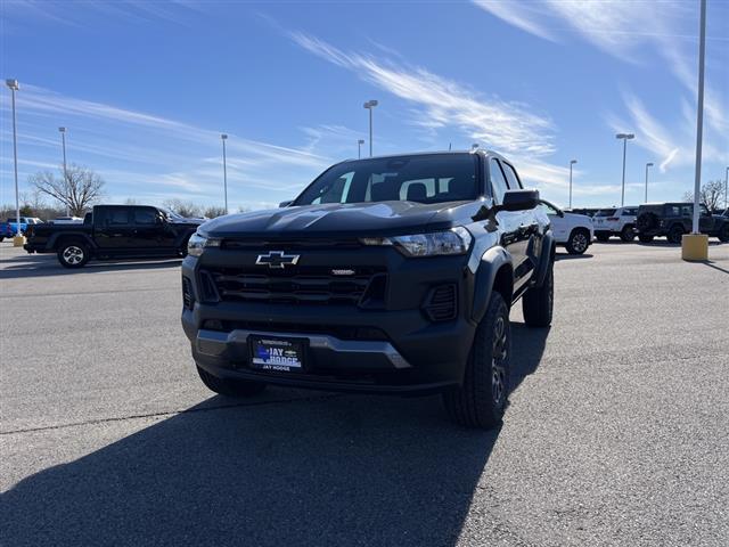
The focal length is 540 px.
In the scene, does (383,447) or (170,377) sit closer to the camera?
(383,447)

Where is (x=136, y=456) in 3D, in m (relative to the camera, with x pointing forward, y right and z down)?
(3.12, -1.32, 1.06)

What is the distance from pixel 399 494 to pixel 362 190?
2.44m

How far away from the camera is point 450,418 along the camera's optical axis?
11.0 ft

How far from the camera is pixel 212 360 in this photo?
321 cm

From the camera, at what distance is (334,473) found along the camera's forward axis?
2881 mm

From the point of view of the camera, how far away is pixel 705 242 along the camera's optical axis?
15.0 metres

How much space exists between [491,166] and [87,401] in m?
3.64

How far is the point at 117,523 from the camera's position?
2.44 metres

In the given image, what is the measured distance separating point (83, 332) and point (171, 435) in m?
3.82

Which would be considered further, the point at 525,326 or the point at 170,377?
the point at 525,326

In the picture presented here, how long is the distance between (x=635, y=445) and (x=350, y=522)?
1.81 meters

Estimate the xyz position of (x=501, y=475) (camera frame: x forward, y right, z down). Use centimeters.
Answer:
(281, 72, 106)

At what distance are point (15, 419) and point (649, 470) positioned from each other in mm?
3999

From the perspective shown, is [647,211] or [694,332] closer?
[694,332]

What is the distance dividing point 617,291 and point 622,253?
32.9ft

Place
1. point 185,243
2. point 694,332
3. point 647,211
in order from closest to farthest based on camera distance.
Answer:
1. point 694,332
2. point 185,243
3. point 647,211

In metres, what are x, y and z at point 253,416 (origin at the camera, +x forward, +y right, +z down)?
(3.70, -0.76, 0.98)

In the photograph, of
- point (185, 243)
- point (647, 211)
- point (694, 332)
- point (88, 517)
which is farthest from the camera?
point (647, 211)

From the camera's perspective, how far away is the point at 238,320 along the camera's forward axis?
10.0 ft

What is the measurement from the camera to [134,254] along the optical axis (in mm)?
16484

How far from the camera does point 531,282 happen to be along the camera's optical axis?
17.7ft

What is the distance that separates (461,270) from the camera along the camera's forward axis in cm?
283
